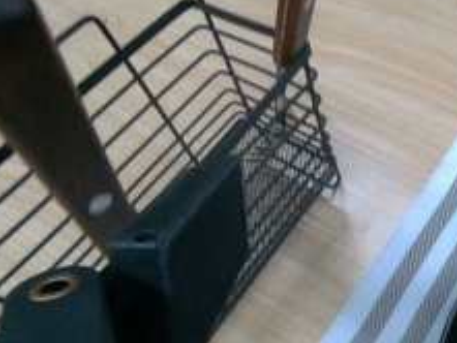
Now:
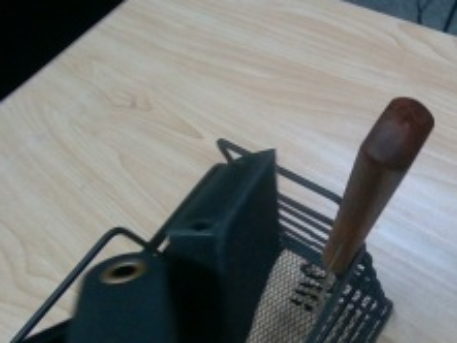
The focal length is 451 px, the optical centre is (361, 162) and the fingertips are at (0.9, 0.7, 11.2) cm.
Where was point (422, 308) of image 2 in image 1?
[368, 183]
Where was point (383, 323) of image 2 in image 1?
[331, 192]
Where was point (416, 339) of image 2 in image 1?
[360, 207]
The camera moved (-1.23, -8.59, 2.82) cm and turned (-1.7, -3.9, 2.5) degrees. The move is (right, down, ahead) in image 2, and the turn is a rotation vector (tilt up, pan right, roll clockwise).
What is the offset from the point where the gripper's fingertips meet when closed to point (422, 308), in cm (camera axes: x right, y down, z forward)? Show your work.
Same point in image 1: (368, 183)
Lens distortion: small
Corrected for the turn = (368, 183) rotated by (1.7, 3.9, -2.5) degrees = (399, 169)
Parallax in y = 169 - 308 = -139 px
Pixels from centre = 169 - 162 = 7 px
Depth = (focal length * move down - pixels from centre * move ahead) / parallax = (451 * (-8.59) - 7 * 2.82) / (-139) = (-3874.09 - 19.74) / (-139) = -3893.83 / (-139) = 28.0 cm
Right of the camera = (x - centre x) * depth / focal length = (422 - 361) * 28.0 / 451 = 3.8 cm
Down from the camera = (y - centre y) * depth / focal length = (308 - 162) * 28.0 / 451 = 9.1 cm
Offset = (right, down, depth) - fingertips = (3.8, 9.1, 28.0) - (0.9, 0.7, 11.2) = (2.9, 8.4, 16.8) cm
Is that point where the fingertips would close? no
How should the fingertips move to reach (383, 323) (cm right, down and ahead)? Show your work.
Same point in image 1: (331, 192)
Lens distortion: small
Corrected for the turn = (331, 192) rotated by (1.7, 3.9, -2.5) degrees = (363, 179)
Parallax in y = 179 - 323 = -144 px
Pixels from centre = 179 - 162 = 17 px
Depth = (focal length * move down - pixels from centre * move ahead) / parallax = (451 * (-8.59) - 17 * 2.82) / (-144) = (-3874.09 - 47.94) / (-144) = -3922.03 / (-144) = 27.2 cm
Right of the camera = (x - centre x) * depth / focal length = (383 - 361) * 27.2 / 451 = 1.3 cm
Down from the camera = (y - centre y) * depth / focal length = (323 - 162) * 27.2 / 451 = 9.7 cm
Offset = (right, down, depth) - fingertips = (1.3, 9.7, 27.2) - (0.9, 0.7, 11.2) = (0.4, 9.0, 16.0) cm
Is that point where the fingertips would close? no
